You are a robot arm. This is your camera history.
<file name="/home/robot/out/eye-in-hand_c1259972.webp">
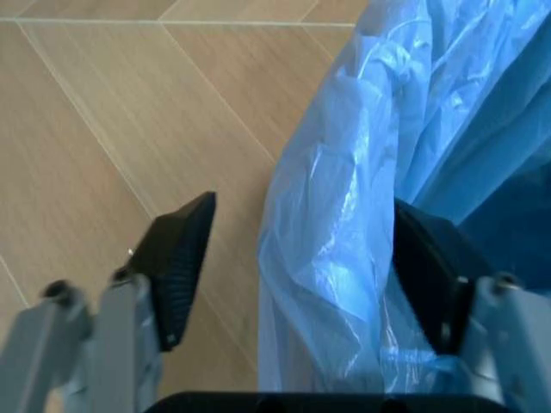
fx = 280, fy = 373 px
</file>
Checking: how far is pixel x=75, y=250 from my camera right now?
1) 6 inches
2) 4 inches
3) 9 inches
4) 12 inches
4)
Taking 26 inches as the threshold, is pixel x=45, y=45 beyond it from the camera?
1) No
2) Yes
1)
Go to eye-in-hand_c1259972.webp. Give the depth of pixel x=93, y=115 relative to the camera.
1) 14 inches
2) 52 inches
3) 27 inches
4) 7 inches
1)
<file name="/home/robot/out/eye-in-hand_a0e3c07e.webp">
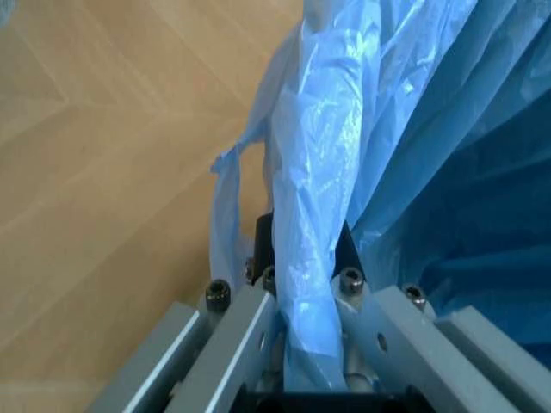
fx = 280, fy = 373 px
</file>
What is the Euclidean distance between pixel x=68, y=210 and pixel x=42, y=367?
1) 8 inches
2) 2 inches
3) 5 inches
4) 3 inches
1)
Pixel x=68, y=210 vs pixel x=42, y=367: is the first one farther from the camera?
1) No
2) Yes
2)
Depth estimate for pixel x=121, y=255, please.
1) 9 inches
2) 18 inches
2)
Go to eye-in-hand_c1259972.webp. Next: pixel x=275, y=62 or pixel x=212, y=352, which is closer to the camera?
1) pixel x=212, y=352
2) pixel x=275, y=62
1)
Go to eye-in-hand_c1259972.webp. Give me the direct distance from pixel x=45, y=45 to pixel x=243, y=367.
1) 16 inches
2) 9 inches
1)
